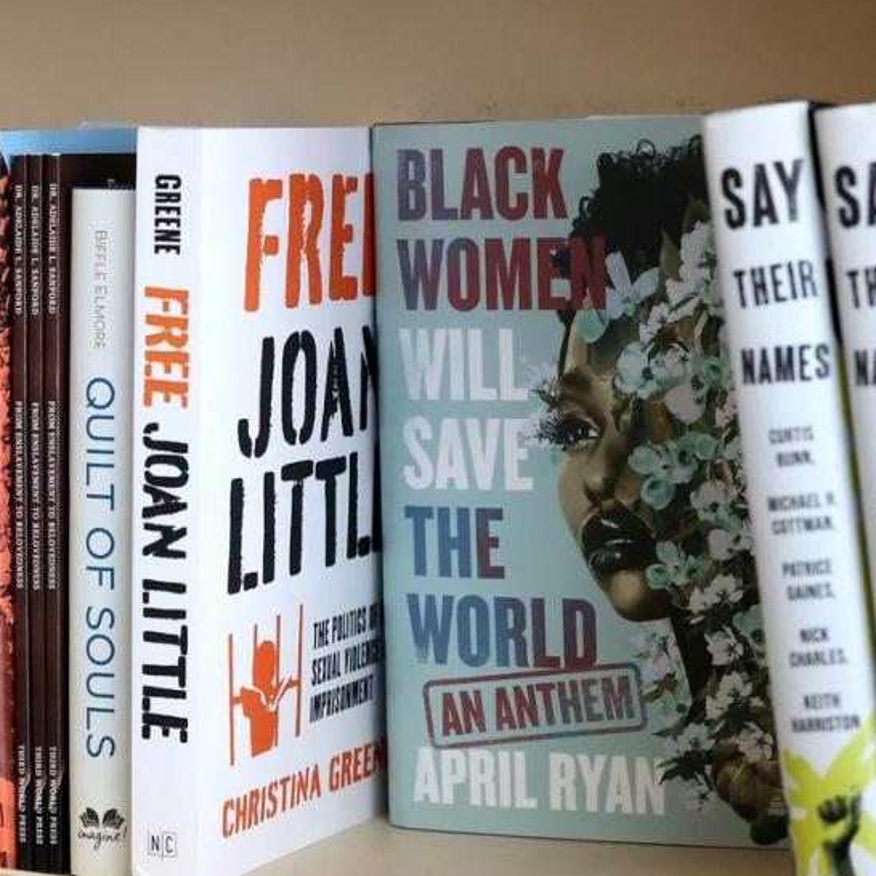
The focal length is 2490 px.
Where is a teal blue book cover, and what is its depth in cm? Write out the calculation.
Position in the image: (567, 490)
Opposite edges: (522, 124), (605, 836)
Apparent size = √((605 - 522)² + (836 - 124)²) = 717 px
Real size ≈ 23.3 cm
Depth = focal length × real size / apparent size = 2490 × 23.3 / 717 = 80.9 cm
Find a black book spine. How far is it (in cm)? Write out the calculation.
Position in the image: (37, 486)
Opposite edges: (32, 159), (37, 867)
Apparent size = √((37 - 32)² + (867 - 159)²) = 708 px
Real size ≈ 22.0 cm
Depth = focal length × real size / apparent size = 2490 × 22.0 / 708 = 77.4 cm
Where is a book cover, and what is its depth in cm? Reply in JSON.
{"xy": [807, 527], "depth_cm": 67.4}
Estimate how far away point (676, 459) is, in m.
0.798
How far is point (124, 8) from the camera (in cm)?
95.7
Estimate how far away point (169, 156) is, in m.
0.745
